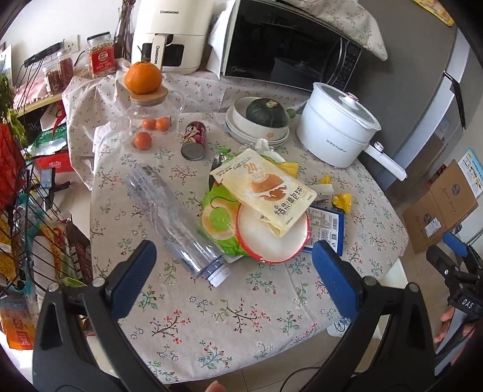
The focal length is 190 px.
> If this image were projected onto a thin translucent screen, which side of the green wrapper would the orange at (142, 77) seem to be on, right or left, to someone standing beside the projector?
left
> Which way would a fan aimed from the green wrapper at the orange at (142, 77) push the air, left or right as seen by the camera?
left
